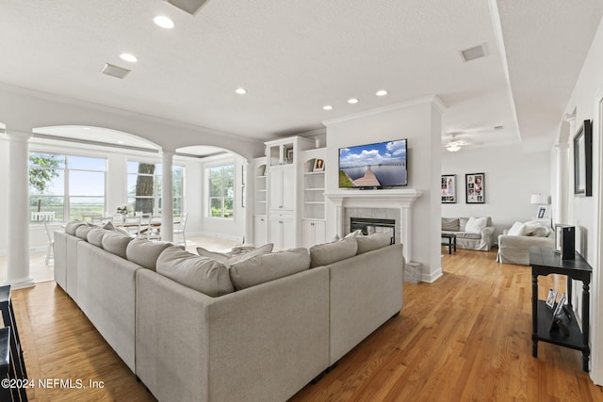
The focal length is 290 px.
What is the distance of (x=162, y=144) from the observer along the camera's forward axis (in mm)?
5340

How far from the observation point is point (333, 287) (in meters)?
2.02

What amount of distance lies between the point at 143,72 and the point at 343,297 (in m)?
3.29

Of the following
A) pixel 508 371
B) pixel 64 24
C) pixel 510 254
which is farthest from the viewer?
pixel 510 254

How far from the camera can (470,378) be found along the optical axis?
1960 mm

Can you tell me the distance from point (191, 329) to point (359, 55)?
2.81 metres

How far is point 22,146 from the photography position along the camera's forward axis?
13.0 feet

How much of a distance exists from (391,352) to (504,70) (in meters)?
3.18

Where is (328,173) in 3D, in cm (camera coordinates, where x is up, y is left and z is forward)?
(50, -50, 539)

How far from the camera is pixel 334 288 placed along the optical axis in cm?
203

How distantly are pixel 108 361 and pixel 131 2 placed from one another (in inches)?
104

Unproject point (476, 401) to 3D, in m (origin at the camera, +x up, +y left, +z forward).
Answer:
(-1.20, -1.04, 1.74)

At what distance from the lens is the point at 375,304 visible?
2514 millimetres

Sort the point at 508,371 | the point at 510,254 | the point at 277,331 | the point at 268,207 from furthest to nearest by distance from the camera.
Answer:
1. the point at 268,207
2. the point at 510,254
3. the point at 508,371
4. the point at 277,331

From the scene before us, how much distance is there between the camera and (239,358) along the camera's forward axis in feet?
4.57

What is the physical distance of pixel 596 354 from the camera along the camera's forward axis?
1904mm

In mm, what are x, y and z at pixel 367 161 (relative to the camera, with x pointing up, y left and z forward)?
(641, -1075, 4730)

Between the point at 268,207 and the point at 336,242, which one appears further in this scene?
the point at 268,207

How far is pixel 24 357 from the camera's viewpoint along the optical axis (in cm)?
223

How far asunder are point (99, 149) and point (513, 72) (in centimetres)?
854

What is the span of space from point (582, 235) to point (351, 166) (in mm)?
3026

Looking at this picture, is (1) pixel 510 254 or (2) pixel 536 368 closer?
(2) pixel 536 368

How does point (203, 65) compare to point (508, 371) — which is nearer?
point (508, 371)
